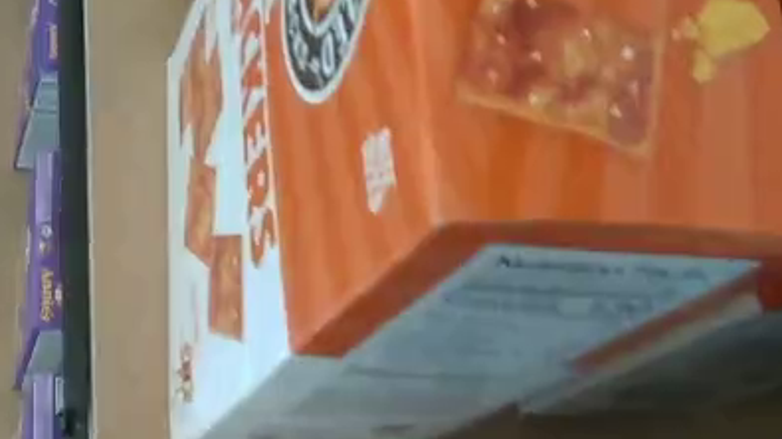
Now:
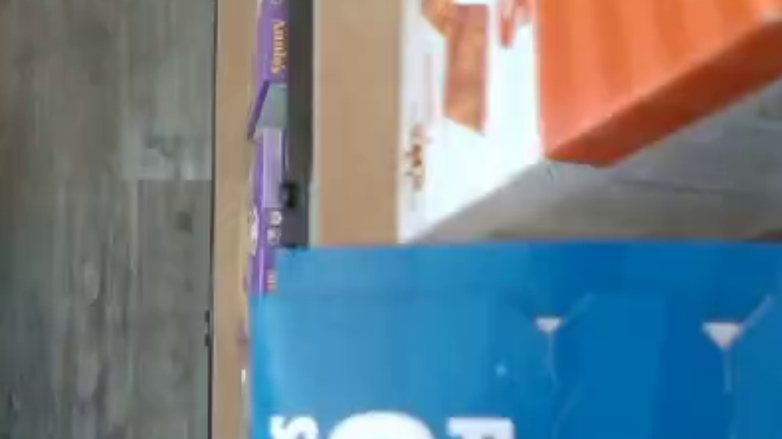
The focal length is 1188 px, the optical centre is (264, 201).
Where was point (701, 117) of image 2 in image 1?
[408, 308]
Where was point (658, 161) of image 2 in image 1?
[383, 350]
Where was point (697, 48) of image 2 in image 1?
[396, 250]
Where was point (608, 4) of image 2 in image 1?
[333, 225]
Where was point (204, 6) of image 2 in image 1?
out of view
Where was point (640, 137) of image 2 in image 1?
[366, 328]
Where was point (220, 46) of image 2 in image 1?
out of view
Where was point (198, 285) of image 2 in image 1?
out of view
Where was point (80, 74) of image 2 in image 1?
out of view
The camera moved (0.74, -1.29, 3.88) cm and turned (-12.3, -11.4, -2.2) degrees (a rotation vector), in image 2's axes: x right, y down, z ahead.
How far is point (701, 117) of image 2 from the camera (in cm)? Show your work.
Same point in image 1: (408, 308)
Lens distortion: small
With the camera's turn undone = (408, 308) rotated by (12.3, 11.4, 2.2) degrees = (659, 61)
Disparity in y = 61 - 117 = -56 px
Pixels from centre = 61 - 201 = -140 px
Depth = (focal length · move down - pixels from centre · move ahead) / disparity = (1188 · (-1.29) - (-140) · 3.88) / (-56) = (-1532.52 - (-543.2)) / (-56) = -989.32 / (-56) = 17.7 cm
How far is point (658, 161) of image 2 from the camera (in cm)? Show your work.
Same point in image 1: (383, 350)
Lens distortion: small
With the camera's turn undone = (383, 350) rotated by (12.3, 11.4, 2.2) degrees = (629, 103)
Disparity in y = 103 - 161 = -58 px
Pixels from centre = 103 - 201 = -98 px
Depth = (focal length · move down - pixels from centre · move ahead) / disparity = (1188 · (-1.29) - (-98) · 3.88) / (-58) = (-1532.52 - (-380.24)) / (-58) = -1152.28 / (-58) = 19.9 cm
